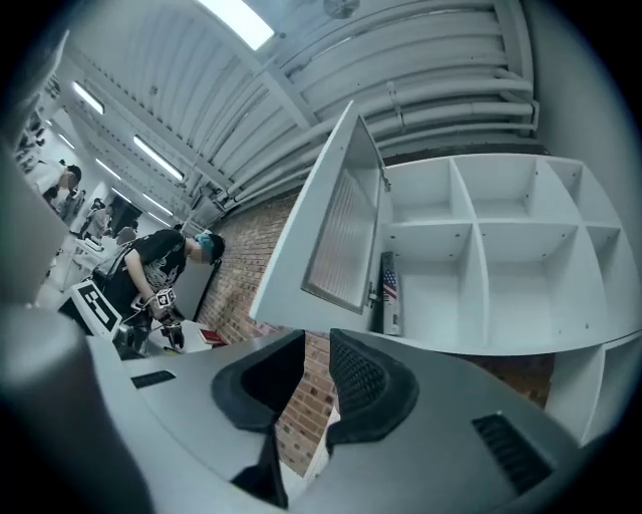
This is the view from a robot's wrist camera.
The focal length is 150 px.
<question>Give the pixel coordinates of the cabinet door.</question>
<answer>336,226</answer>
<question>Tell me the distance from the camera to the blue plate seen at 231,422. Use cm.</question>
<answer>No blue plate in this image</answer>
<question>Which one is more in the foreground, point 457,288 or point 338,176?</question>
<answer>point 338,176</answer>
